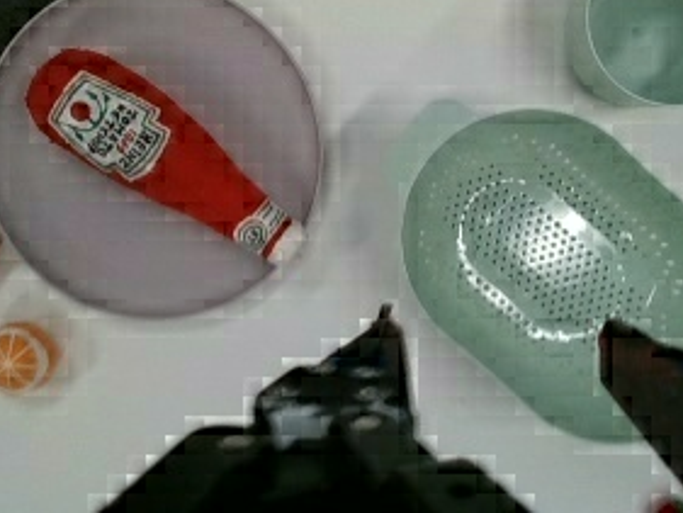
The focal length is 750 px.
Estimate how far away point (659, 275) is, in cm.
54.6
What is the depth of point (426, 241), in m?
0.55
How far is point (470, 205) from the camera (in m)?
0.56
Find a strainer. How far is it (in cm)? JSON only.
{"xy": [555, 244], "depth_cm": 56.3}
